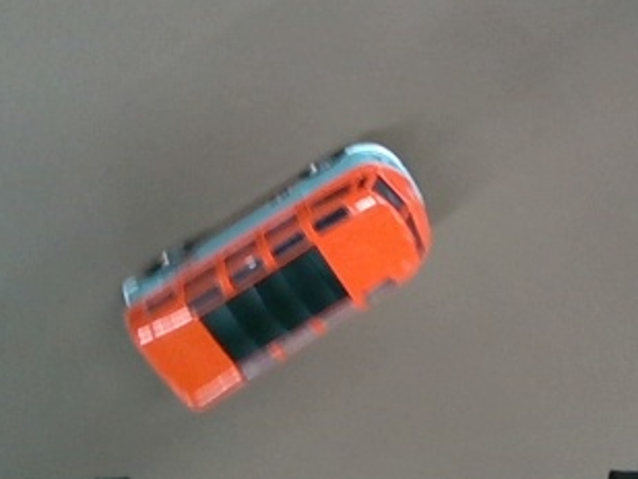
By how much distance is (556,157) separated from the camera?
0.341 meters

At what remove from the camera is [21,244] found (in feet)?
1.085

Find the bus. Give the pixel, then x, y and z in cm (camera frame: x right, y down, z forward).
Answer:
(277, 298), at (-1.4, 2.1, 30.1)

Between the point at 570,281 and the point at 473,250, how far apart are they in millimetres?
52

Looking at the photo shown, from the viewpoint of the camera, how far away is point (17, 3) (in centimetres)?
29.8

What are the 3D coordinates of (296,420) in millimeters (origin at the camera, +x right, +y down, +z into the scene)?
(-9, 82, 373)

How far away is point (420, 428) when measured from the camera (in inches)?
15.06

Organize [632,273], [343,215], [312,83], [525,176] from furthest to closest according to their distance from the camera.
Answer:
[632,273] → [525,176] → [312,83] → [343,215]

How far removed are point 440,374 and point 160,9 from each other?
0.661ft

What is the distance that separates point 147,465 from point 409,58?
212 millimetres

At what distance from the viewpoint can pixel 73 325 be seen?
0.345 m

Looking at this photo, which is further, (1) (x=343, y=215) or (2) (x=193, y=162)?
(2) (x=193, y=162)

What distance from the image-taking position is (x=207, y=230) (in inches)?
13.24

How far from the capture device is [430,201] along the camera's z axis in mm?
342

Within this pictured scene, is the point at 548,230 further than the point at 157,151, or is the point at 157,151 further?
the point at 548,230

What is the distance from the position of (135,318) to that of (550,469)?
0.224 meters

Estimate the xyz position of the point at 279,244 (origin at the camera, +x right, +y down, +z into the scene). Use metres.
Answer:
(-0.014, 0.002, 0.300)

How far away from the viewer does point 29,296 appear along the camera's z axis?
33.9cm
